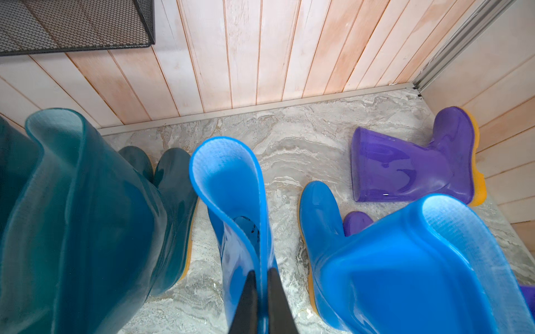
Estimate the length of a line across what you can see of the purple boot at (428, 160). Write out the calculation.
True size ≈ 27.7 cm
Edges: (351, 169), (474, 155)
Apparent size = sqrt((474 - 351)^2 + (169 - 155)^2) = 124 px
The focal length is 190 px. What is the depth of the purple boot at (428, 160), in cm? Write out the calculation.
Distance from the camera = focal length * true size / apparent size = 190 * 27.7 / 124 = 42.4 cm
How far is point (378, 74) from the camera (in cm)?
55.8
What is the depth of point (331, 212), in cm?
35.8
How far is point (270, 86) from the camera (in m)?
0.490
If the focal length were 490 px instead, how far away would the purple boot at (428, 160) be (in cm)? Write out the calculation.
Distance from the camera = focal length * true size / apparent size = 490 * 27.7 / 124 = 109.5 cm
